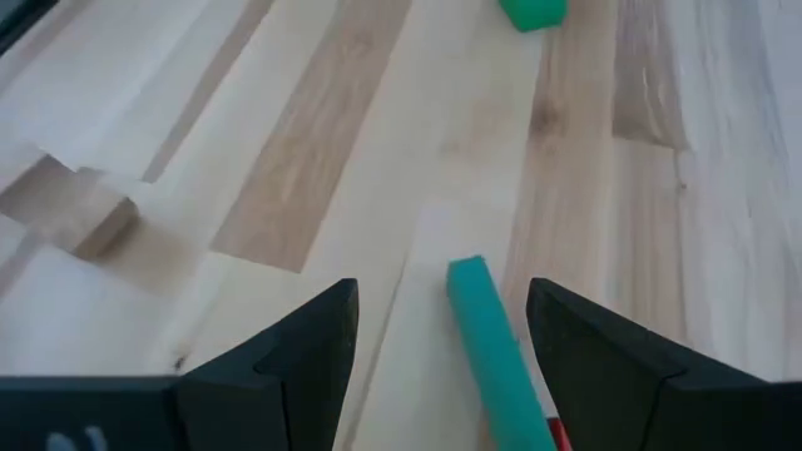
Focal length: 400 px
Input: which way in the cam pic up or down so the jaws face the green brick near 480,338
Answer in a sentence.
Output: That's a move down.
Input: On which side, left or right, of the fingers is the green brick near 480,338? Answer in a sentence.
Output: It's right for the green brick near 480,338.
